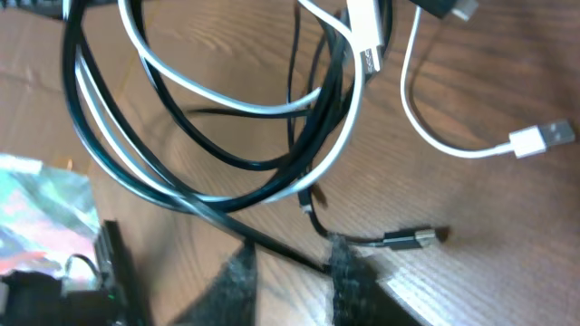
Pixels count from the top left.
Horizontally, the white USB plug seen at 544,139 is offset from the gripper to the right.
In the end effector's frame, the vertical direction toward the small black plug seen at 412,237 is down.
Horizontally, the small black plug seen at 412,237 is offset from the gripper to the right.
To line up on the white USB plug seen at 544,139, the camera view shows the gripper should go up.
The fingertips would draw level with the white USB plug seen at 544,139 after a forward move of 79 millimeters.
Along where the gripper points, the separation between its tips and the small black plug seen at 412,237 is 85 millimeters.
